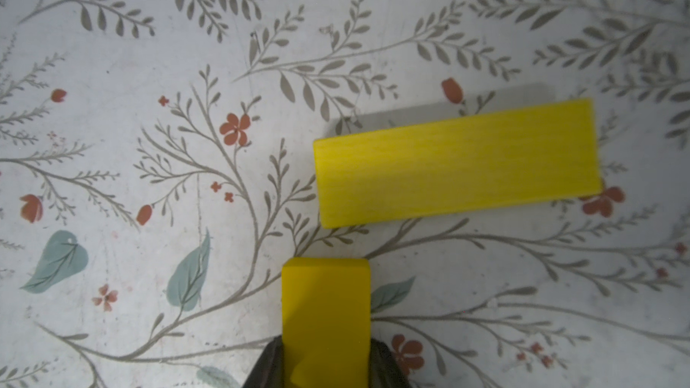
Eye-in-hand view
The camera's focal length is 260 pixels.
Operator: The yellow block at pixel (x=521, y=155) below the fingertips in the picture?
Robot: No.
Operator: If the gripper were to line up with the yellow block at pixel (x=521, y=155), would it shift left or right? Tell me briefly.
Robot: From the hand's current position, the yellow block at pixel (x=521, y=155) is to the right.
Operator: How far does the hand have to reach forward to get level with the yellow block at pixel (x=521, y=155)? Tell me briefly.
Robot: The approach-axis offset between the TCP and the yellow block at pixel (x=521, y=155) is 0.018 metres.
